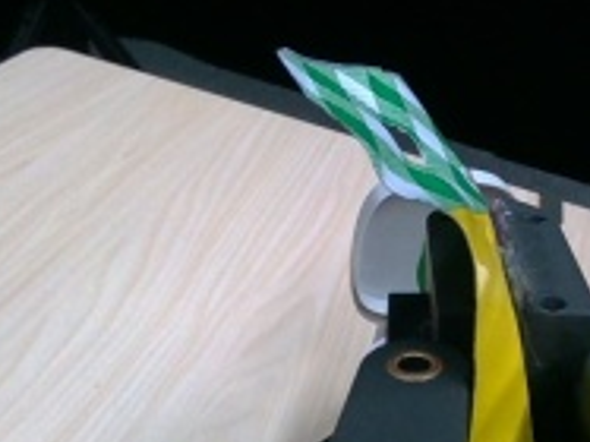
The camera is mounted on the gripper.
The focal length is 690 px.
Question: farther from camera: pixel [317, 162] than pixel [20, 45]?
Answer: No

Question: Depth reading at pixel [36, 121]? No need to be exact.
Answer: It's about 614 mm away.

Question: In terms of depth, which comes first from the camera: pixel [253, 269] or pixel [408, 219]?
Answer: The closer one is pixel [408, 219].

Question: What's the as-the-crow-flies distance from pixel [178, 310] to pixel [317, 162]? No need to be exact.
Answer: About 203 mm apart.

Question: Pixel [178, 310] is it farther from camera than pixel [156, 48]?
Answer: No

